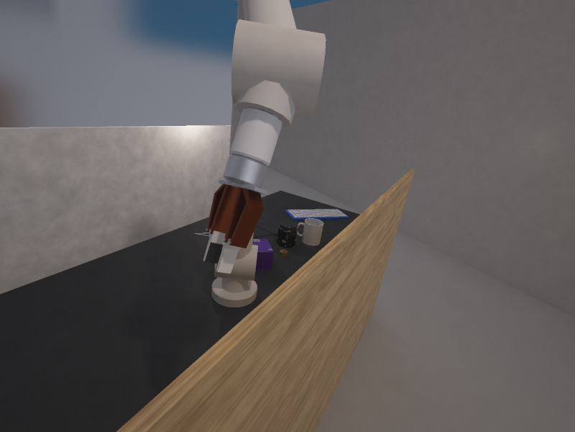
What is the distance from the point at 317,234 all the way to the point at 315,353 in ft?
2.168

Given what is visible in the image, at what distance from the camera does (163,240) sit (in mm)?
1240

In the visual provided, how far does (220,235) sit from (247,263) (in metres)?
0.437

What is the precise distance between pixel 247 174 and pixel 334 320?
608 mm

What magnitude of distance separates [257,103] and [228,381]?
35.2 cm

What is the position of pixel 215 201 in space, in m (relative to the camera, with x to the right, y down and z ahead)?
(-0.113, -0.023, 0.472)

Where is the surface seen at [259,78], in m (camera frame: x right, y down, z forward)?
(-0.037, -0.182, 0.399)

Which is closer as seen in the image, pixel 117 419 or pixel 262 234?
pixel 117 419

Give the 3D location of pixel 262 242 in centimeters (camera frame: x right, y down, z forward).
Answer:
(-9.7, 10.2, 117.2)

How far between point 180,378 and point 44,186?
3.550 feet

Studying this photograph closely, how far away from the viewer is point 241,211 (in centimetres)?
41.8

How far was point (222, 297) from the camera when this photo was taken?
0.904 metres

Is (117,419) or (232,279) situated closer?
(117,419)

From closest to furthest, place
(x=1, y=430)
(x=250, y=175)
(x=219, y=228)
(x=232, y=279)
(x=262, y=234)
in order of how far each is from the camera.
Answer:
1. (x=250, y=175)
2. (x=219, y=228)
3. (x=1, y=430)
4. (x=232, y=279)
5. (x=262, y=234)

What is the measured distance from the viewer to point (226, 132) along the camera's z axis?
1.781 meters

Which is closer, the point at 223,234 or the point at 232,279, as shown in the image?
the point at 223,234

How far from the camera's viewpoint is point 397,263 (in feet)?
8.977

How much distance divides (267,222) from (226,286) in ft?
2.200

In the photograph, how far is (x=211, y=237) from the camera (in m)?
0.452

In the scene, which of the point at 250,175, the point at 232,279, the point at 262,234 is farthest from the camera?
the point at 262,234

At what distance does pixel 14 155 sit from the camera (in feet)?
3.117

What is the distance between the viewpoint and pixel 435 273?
2645mm

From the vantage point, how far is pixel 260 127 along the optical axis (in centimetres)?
41.3
